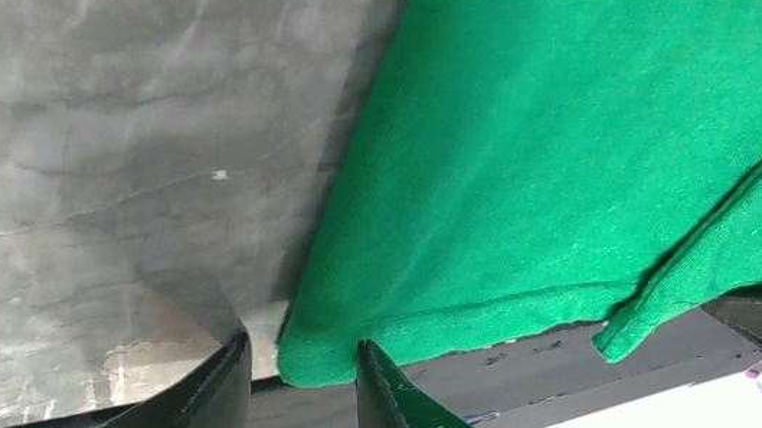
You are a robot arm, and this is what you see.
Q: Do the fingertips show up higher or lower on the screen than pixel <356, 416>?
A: Higher
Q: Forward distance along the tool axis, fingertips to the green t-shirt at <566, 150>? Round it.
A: 0.02 meters
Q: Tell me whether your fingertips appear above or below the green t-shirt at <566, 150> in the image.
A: Below
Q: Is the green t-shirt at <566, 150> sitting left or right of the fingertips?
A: Right
